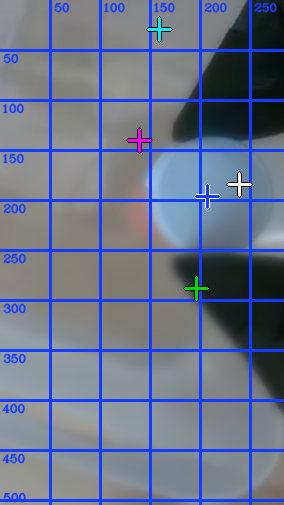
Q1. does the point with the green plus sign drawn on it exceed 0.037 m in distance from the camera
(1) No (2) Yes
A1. 2

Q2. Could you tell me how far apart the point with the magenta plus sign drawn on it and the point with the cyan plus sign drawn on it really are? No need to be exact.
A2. 0.05 m

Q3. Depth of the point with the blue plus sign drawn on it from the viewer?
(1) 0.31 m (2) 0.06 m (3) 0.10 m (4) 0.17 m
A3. 3

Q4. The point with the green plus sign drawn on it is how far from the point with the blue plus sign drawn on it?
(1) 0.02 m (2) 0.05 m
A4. 1

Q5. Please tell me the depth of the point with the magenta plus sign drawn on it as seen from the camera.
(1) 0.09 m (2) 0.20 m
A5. 2

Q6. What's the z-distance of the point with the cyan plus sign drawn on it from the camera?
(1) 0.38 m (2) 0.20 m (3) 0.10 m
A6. 2

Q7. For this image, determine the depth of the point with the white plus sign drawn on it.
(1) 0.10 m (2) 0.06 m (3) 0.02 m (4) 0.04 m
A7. 1

